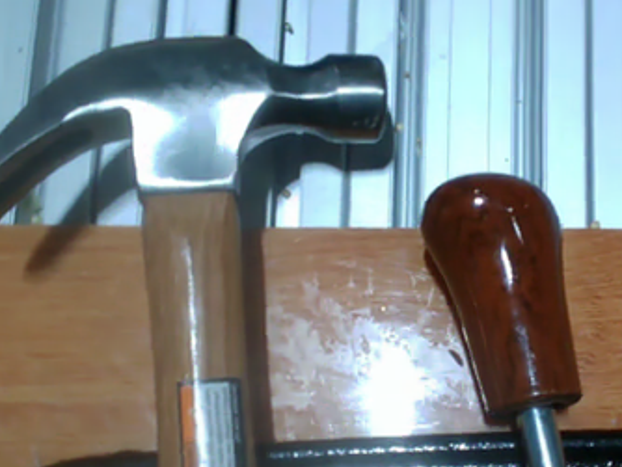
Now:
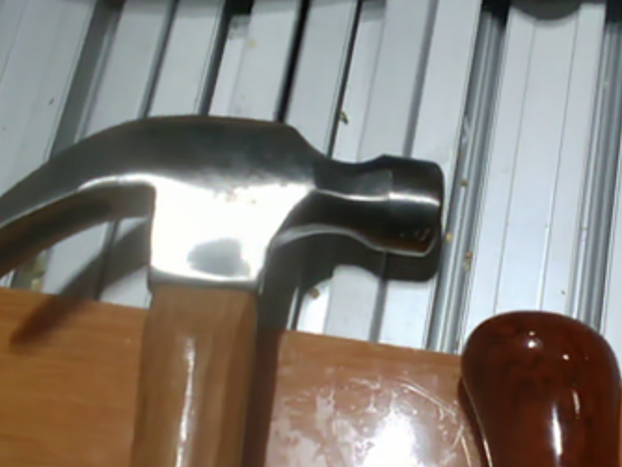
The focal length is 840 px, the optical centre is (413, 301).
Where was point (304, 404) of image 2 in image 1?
[293, 290]
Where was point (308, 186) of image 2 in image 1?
[265, 91]
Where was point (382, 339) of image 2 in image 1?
[352, 224]
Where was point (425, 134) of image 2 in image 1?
[366, 33]
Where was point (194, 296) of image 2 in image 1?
[181, 202]
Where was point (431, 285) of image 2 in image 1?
[389, 171]
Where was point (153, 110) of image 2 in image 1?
[115, 41]
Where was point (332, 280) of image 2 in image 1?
[300, 179]
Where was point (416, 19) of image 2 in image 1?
out of view
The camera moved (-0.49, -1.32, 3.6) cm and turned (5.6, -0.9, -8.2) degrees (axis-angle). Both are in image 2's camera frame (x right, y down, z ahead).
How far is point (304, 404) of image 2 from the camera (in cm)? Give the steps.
Same point in image 1: (293, 290)
Lens distortion: small
With the camera's turn undone = (293, 290) rotated by (-5.6, 0.9, 8.2) degrees = (303, 356)
Shift in y = 356 - 404 = -48 px
Pixels from centre = 356 - 301 = 55 px
Depth = (focal length * move down - pixels from centre * move ahead) / shift = (840 * (-1.32) - 55 * 3.6) / (-48) = (-1108.8 - 198) / (-48) = -1306.8 / (-48) = 27.2 cm
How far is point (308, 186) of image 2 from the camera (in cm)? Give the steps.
Same point in image 1: (265, 91)
Lens distortion: small
With the camera's turn undone = (265, 91) rotated by (-5.6, 0.9, 8.2) degrees = (306, 159)
Shift in y = 159 - 186 = -27 px
Pixels from centre = 159 - 301 = -142 px
Depth = (focal length * move down - pixels from centre * move ahead) / shift = (840 * (-1.32) - (-142) * 3.6) / (-27) = (-1108.8 - (-511.2)) / (-27) = -597.6 / (-27) = 22.1 cm
